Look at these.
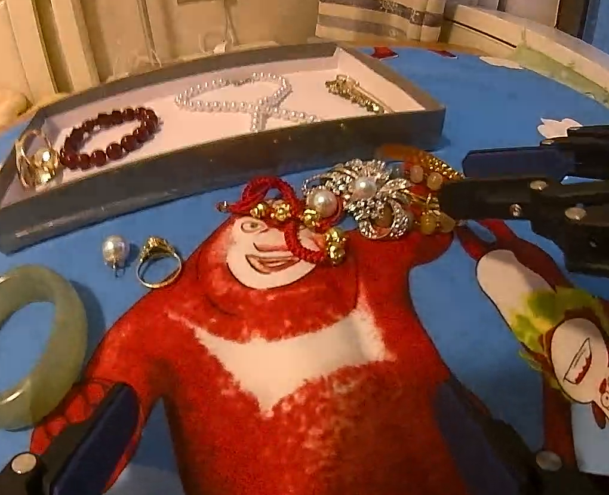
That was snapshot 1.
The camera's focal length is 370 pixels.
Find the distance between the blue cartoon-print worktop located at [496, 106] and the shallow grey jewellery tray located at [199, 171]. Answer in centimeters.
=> 28.8 cm
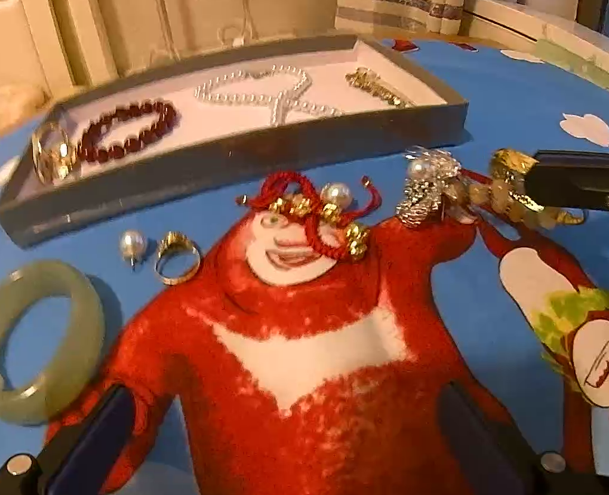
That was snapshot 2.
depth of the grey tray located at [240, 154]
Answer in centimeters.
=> 18.5 cm
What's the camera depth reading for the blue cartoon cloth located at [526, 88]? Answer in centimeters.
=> 31.8 cm
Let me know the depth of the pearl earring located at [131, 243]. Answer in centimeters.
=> 15.8 cm
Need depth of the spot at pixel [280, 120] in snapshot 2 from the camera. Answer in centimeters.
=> 23.9 cm
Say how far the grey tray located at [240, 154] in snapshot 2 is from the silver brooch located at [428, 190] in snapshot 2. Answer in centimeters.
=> 9.5 cm
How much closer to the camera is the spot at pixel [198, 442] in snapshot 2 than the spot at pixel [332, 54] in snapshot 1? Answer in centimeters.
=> 22.3 cm
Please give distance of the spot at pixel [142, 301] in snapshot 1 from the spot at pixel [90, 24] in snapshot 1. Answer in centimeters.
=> 104.5 cm
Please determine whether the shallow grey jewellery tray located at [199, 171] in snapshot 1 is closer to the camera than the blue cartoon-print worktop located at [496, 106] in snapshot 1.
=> Yes
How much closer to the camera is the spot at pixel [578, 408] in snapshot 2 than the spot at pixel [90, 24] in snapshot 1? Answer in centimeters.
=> 66.0 cm
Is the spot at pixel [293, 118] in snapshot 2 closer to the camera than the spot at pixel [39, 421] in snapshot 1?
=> No
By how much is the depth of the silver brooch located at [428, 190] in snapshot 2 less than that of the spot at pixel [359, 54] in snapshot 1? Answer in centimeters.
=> 13.2 cm
